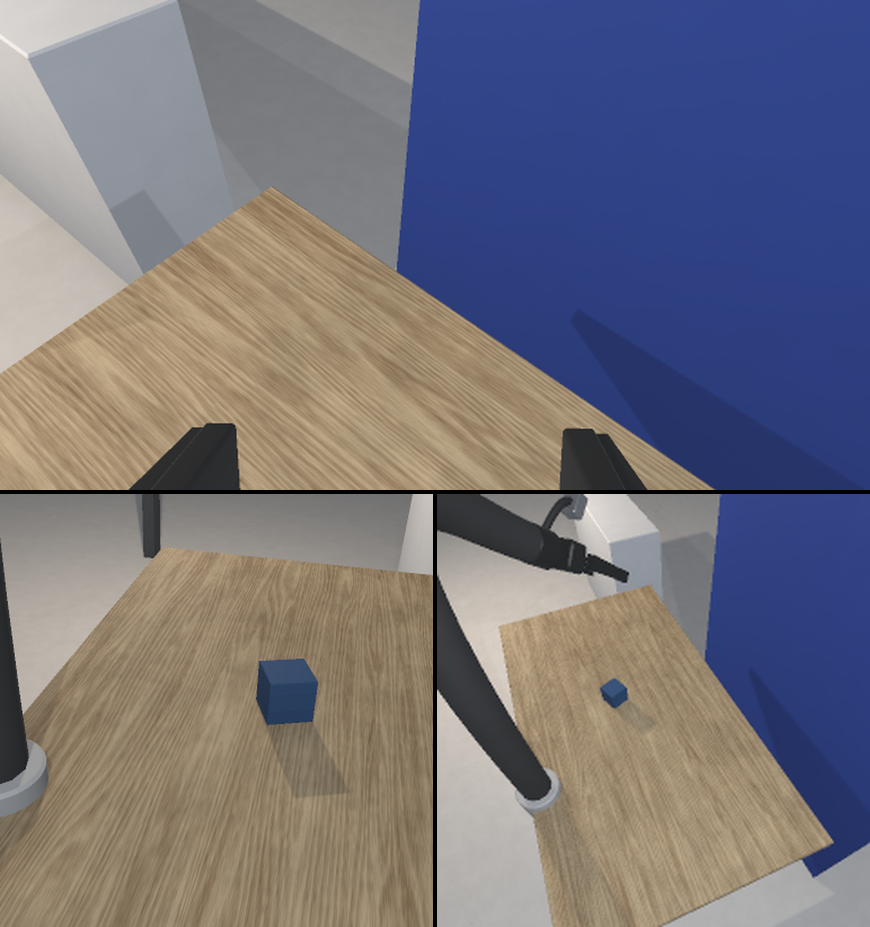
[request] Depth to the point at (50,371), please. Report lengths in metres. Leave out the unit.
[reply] 0.400
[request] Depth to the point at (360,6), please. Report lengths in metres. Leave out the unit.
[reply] 2.294
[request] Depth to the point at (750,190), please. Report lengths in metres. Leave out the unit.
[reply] 0.504
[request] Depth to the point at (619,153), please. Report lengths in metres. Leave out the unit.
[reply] 0.563
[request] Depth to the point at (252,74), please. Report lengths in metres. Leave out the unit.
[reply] 1.913
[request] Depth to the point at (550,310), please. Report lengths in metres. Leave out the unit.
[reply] 0.790
